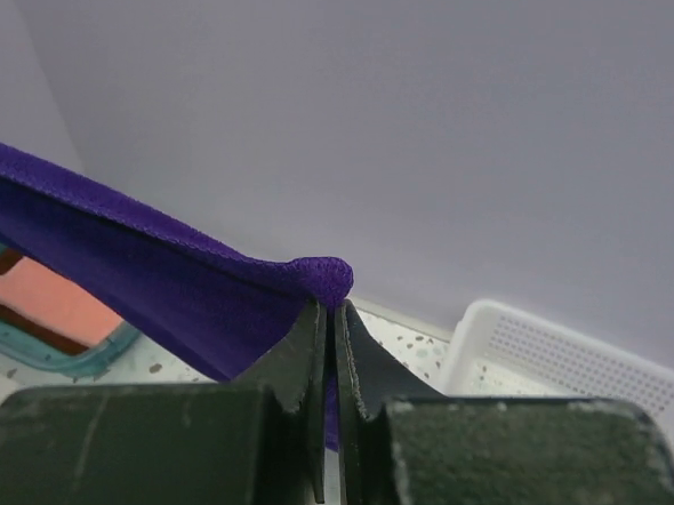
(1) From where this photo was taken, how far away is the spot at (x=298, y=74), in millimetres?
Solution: ~566 mm
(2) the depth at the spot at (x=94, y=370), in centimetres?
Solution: ~66.8 cm
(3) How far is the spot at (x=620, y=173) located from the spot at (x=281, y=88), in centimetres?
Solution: ~41.3 cm
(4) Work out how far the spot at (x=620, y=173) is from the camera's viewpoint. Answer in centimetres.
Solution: ~47.5 cm
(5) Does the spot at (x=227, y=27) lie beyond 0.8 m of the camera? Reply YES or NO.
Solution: NO
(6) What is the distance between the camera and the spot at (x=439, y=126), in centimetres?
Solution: ~53.0 cm
